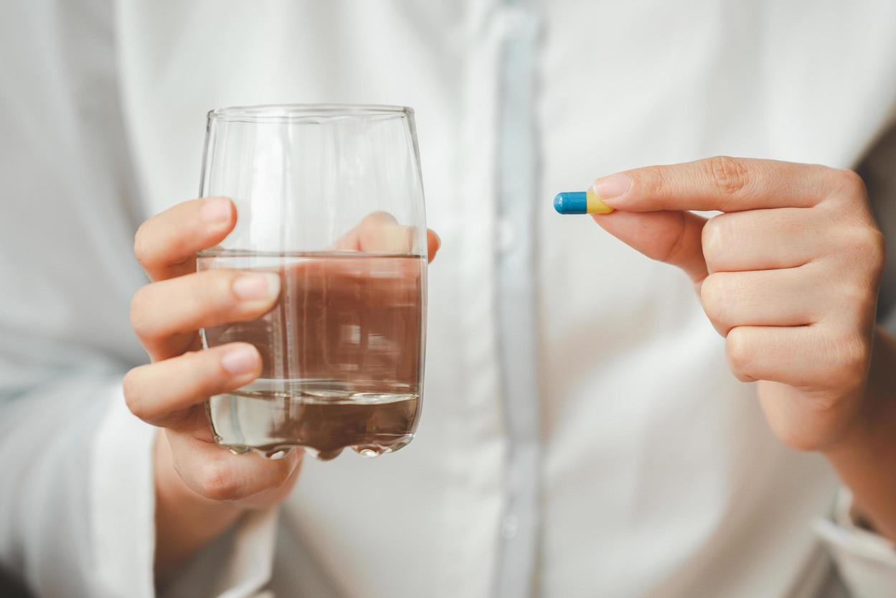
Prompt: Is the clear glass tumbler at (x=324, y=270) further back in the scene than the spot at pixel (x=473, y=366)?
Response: No

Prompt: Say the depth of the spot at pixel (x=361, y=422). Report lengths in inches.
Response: 16.1 inches

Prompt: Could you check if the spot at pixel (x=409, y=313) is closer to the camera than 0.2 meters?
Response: No

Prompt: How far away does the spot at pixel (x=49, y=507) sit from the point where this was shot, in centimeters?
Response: 58.3 centimeters

